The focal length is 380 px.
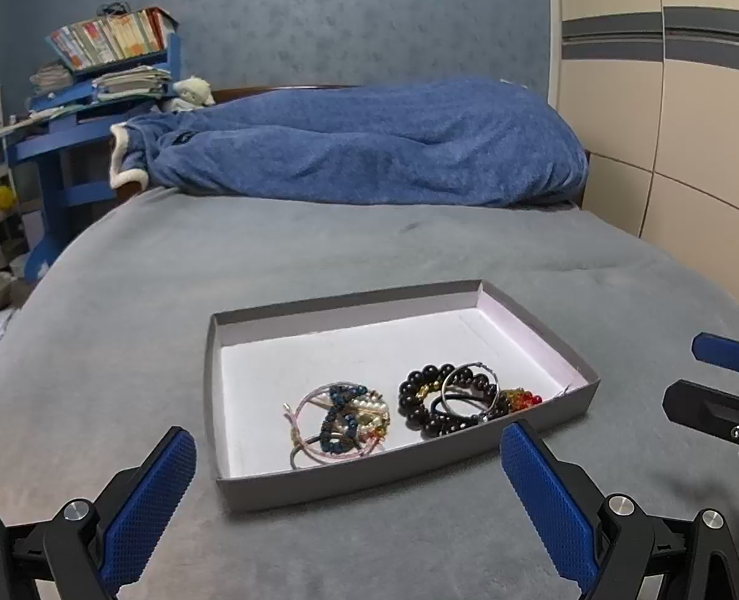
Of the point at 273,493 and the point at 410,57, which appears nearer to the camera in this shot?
the point at 273,493

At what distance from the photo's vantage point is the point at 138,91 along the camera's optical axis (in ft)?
3.104

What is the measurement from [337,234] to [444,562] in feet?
1.841

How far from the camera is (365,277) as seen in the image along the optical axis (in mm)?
509

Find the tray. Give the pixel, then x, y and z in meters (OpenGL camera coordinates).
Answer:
(409,468), at (0.025, -0.102, -0.216)

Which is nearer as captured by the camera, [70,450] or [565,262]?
[70,450]

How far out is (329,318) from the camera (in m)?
0.370

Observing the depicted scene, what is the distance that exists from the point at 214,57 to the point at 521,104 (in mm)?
1333

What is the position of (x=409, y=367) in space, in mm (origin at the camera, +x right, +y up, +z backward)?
(35, -59, -330)

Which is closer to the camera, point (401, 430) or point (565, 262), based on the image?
point (401, 430)

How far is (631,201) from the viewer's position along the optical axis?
4.494 feet

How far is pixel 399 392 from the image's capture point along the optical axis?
0.957ft

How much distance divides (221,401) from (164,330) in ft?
0.479

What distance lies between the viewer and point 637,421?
266 mm

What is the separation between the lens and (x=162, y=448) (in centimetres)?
8.6

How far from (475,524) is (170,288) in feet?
1.451

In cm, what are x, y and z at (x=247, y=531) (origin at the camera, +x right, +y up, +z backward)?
(-6.8, -13.2, -18.0)

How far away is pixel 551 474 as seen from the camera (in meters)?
0.078
